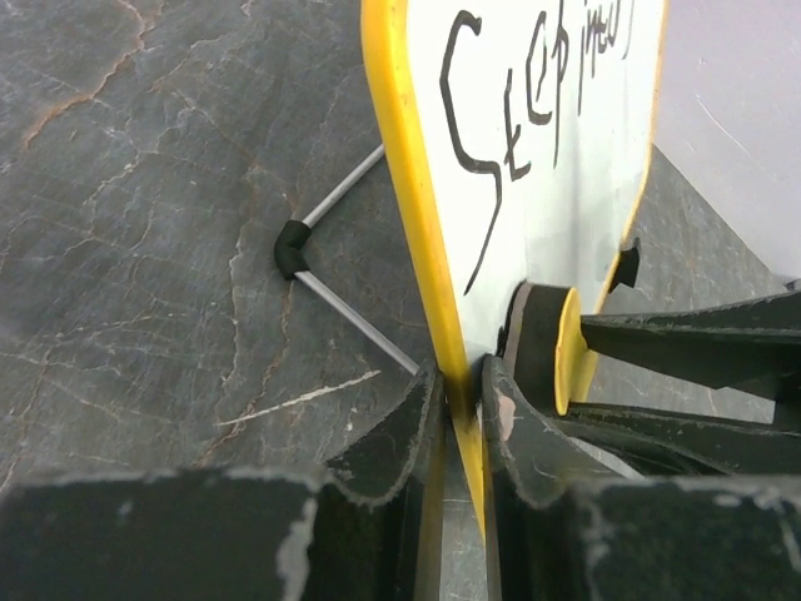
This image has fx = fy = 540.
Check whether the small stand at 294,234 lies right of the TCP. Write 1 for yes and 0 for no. 0
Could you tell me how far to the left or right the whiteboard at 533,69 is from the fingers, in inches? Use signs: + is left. -0.7
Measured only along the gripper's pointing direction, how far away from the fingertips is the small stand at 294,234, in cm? 8.2
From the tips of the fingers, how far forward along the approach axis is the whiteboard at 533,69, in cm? 4.9
